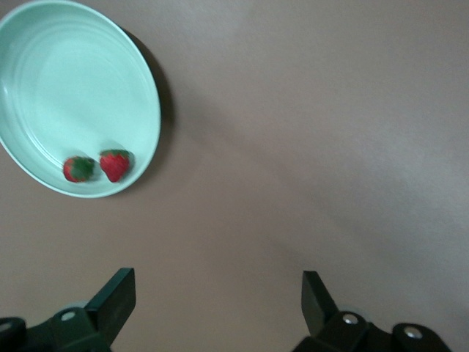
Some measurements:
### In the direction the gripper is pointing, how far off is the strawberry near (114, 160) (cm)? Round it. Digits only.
15

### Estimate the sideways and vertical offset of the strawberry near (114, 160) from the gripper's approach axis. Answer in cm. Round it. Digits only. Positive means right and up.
-12, 7

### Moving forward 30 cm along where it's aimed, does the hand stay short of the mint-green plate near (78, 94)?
No

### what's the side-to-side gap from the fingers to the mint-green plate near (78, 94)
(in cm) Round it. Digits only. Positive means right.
-16

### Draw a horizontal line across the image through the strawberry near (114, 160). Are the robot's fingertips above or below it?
Below

